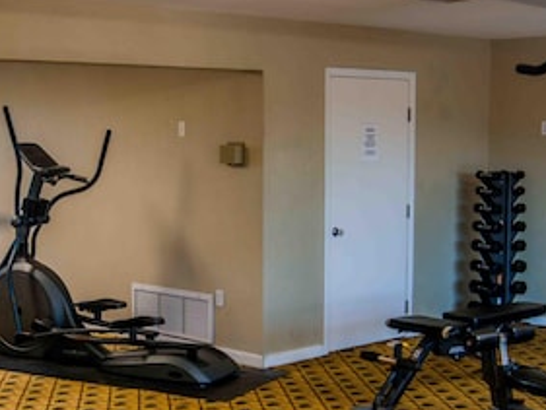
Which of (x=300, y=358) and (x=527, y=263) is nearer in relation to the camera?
(x=300, y=358)

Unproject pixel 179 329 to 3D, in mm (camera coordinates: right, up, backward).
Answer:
(-673, -898, -7562)

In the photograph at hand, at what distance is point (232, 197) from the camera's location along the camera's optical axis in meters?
7.16

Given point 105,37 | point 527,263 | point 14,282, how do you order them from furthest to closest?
point 527,263, point 14,282, point 105,37

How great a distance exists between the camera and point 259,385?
6564 mm

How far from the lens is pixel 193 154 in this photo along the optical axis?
7.39m

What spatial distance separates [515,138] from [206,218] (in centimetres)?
288

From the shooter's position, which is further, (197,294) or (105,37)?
(197,294)

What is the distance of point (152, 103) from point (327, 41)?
1.31 metres

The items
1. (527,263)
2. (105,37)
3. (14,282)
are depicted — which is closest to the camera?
(105,37)

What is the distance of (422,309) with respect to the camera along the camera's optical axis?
843cm

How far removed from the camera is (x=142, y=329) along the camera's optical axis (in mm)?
7300

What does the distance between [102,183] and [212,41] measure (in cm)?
196

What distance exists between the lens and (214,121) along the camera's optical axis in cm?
726

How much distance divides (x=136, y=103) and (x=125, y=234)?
3.28 feet

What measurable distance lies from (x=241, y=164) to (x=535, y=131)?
2841mm

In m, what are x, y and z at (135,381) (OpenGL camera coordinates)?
(-0.87, -1.12, -6.60)

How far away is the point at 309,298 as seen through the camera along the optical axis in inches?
290

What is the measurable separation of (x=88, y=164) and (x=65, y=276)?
3.44 ft

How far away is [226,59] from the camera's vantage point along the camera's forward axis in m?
6.75

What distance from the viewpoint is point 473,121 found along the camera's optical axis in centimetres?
880

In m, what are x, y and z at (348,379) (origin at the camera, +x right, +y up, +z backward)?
(0.48, -1.12, -6.76)

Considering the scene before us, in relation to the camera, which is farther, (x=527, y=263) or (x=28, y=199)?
(x=527, y=263)
